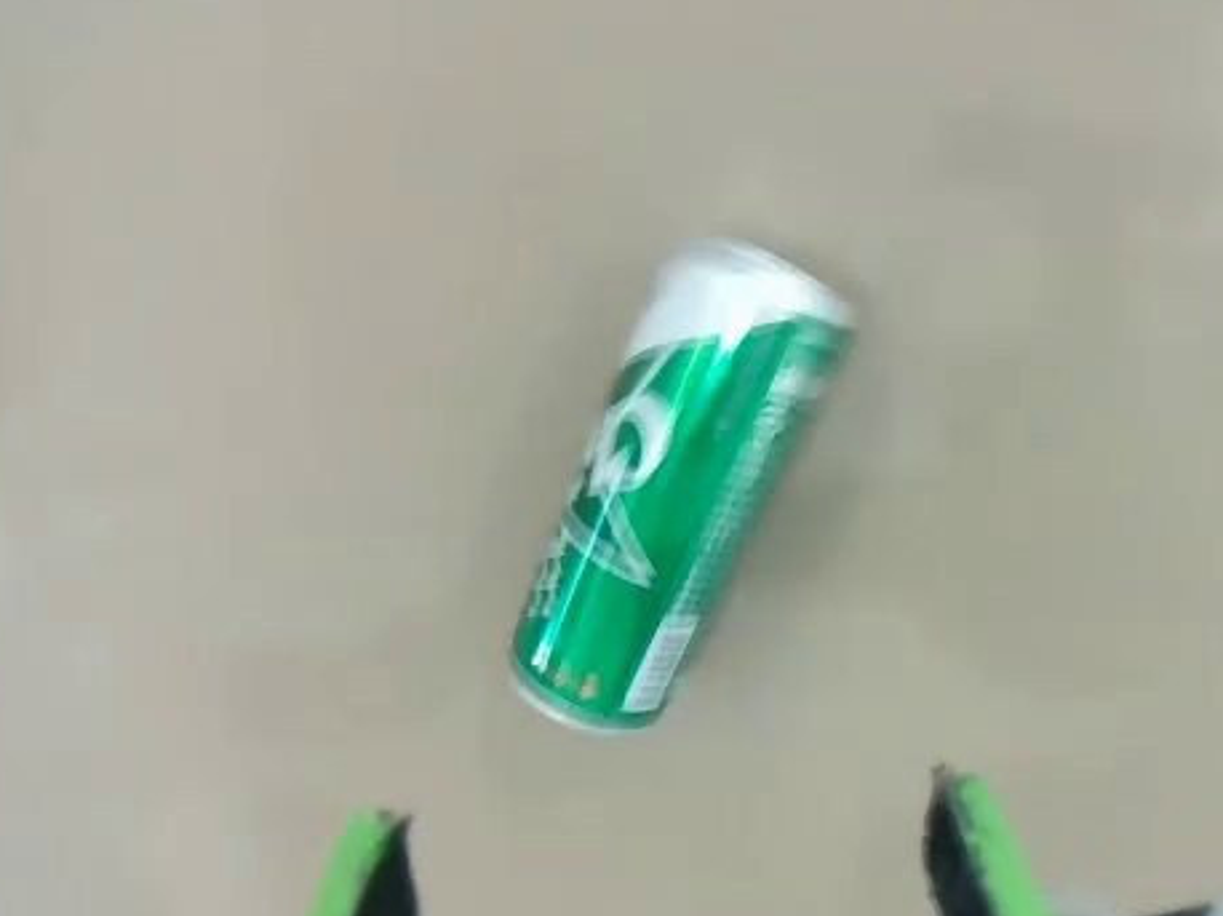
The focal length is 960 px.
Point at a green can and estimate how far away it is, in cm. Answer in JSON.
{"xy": [738, 337], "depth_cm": 23.5}
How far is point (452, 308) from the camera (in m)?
0.29
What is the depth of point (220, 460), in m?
0.33
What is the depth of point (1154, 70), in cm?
23.3
